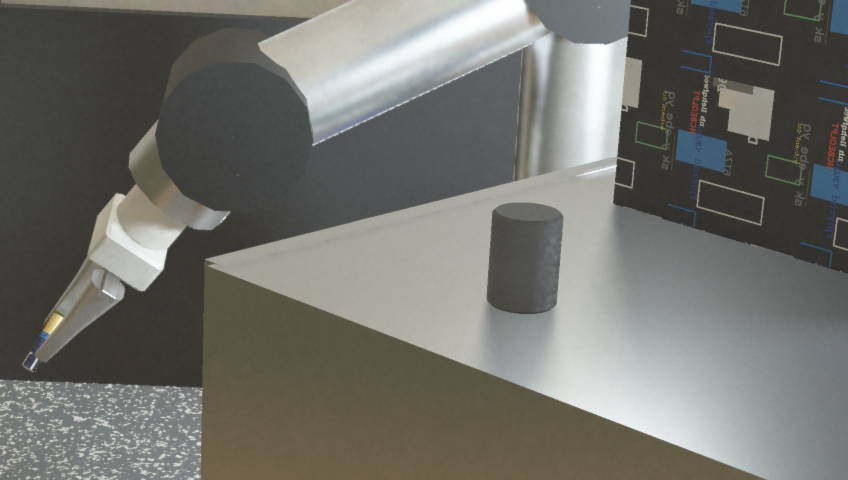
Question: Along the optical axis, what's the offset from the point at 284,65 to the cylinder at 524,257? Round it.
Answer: -0.6 meters

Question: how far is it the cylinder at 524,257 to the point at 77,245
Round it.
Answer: 1.2 meters

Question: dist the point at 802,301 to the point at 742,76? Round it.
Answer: 0.1 meters

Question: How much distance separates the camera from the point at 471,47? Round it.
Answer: 1.2 meters

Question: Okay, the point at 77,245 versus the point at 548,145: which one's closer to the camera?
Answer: the point at 548,145

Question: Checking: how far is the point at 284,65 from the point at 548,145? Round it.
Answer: 0.2 meters

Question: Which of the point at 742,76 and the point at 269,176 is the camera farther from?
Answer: the point at 269,176

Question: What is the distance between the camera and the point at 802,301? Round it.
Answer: 0.7 meters

